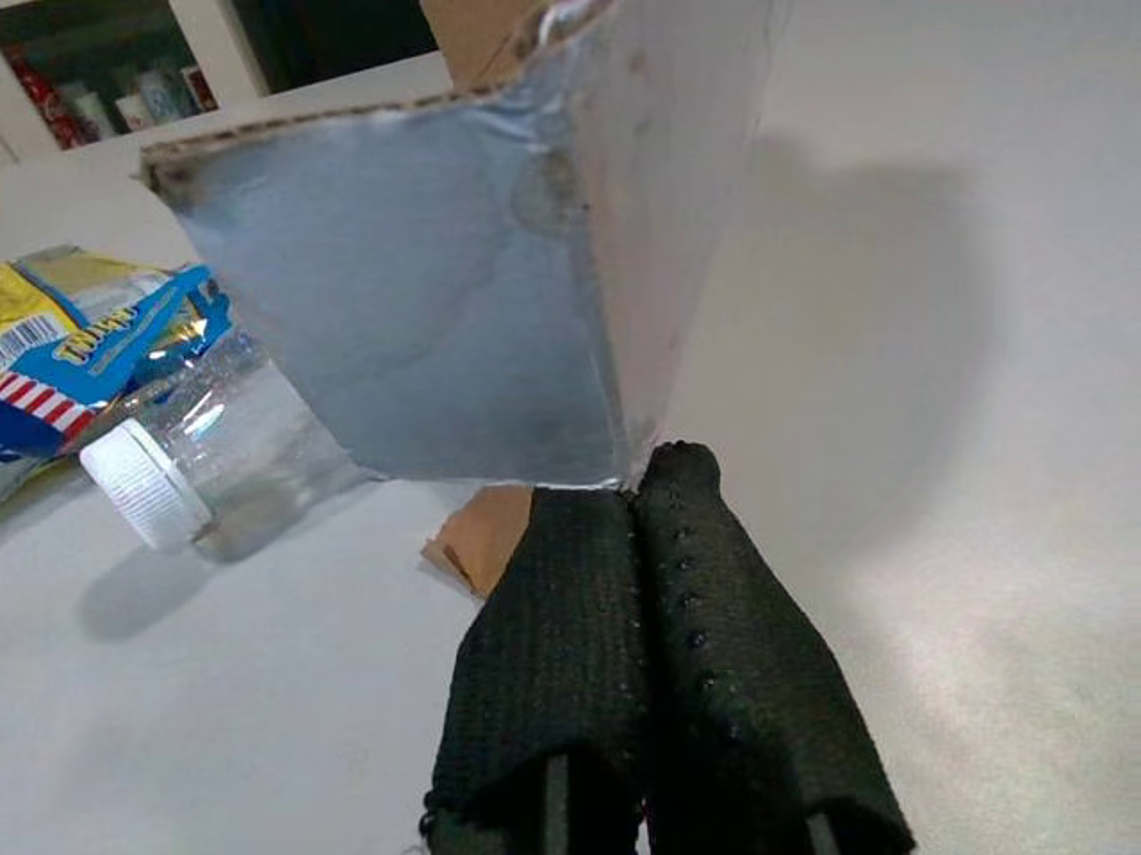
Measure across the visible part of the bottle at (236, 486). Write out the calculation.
Actual size ≈ 4.4 cm
Edge pixels: (167, 399), (275, 536)
Size in the image = √((275 − 167)² + (536 − 399)²) = 174 px
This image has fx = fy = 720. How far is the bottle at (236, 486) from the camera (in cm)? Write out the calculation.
Depth = focal length × actual size ÷ size in the image = 720 × 4.4 ÷ 174 = 18.2 cm
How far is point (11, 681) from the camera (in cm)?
16.1
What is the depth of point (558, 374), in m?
0.069
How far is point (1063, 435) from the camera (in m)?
0.157
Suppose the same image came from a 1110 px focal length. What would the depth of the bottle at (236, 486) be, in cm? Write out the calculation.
Depth = focal length × actual size ÷ size in the image = 1110 × 4.4 ÷ 174 = 28.1 cm
